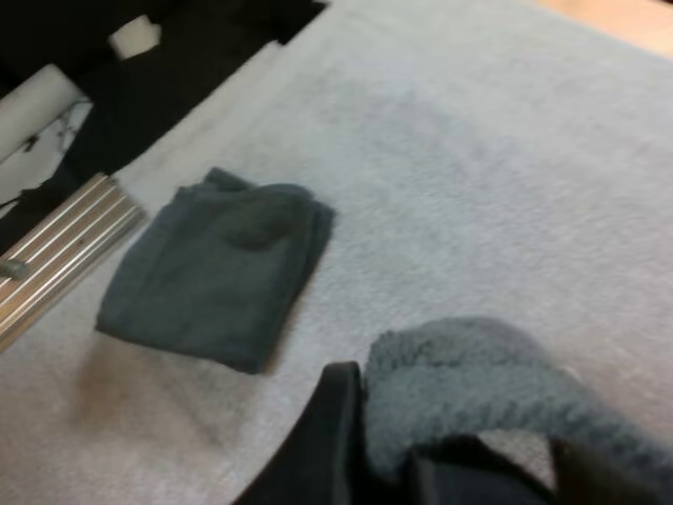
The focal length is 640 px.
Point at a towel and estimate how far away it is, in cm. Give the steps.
Position in the image: (208, 284)
Opposite edges: (173, 352), (256, 187)
Span in the image = √((256 - 173)² + (352 - 187)²) = 185 px
Real span ≈ 14.0 cm
Depth = focal length × real span / span in the image = 640 × 14.0 / 185 = 48.4 cm
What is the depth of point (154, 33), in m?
0.73
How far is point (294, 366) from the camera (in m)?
0.48
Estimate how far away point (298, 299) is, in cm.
51.4
